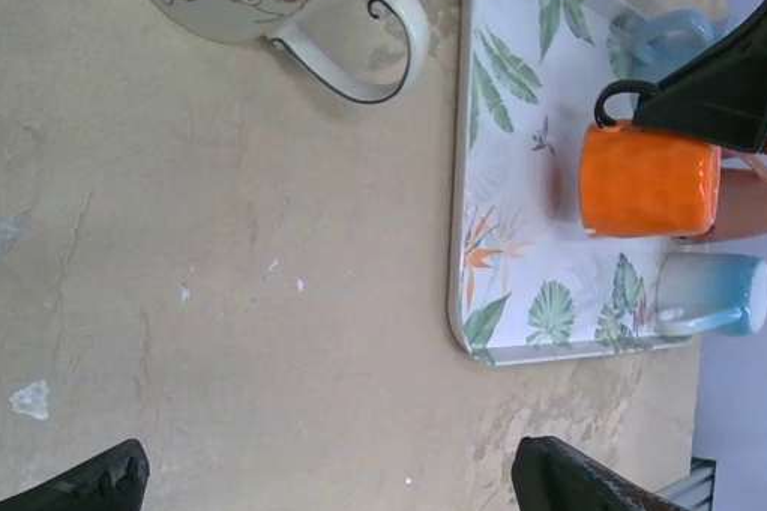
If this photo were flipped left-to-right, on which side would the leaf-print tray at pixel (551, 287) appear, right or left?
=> Left.
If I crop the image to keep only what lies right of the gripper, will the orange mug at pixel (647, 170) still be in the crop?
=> Yes.
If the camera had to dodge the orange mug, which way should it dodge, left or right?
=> Left.
